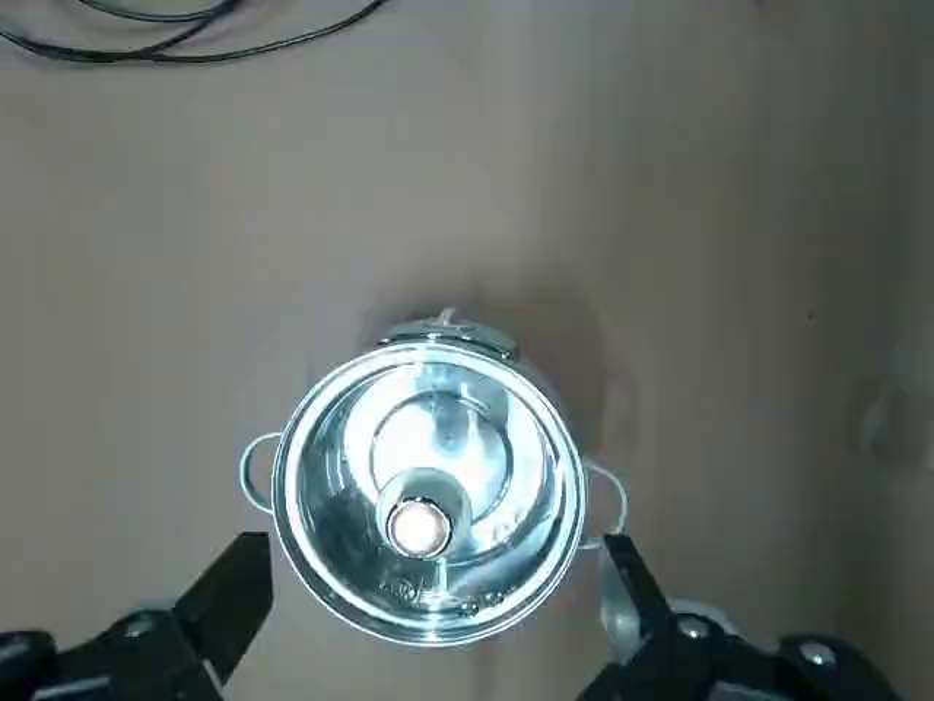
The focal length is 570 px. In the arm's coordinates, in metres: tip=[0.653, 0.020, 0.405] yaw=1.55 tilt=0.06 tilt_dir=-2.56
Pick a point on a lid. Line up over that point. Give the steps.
Lid: at (429, 497)
Spot straight below the gripper: (477, 393)
Error right in the image ≈ -0.033 m
Error up in the image ≈ -0.068 m
Image right, in the arm's axes = (cos(yaw), sin(yaw)) = (cos(1.55), sin(1.55)) = (0.021, 1.000)
Image up, in the arm's axes = (-sin(yaw), cos(yaw)) = (-1.000, 0.021)
Move = error right · image right + error up · image up = -0.033 · (0.021, 1.000) + (-0.068) · (-1.000, 0.021) = (0.067, -0.034) m
New position = tip + move = (0.653, 0.020) + (0.067, -0.034) = (0.720, -0.014) m
Length of the move = √(0.067² + (-0.034)²) = 0.075 m
Already lined up (within 0.02 m)? 0.075 ≥ 0.02, so no
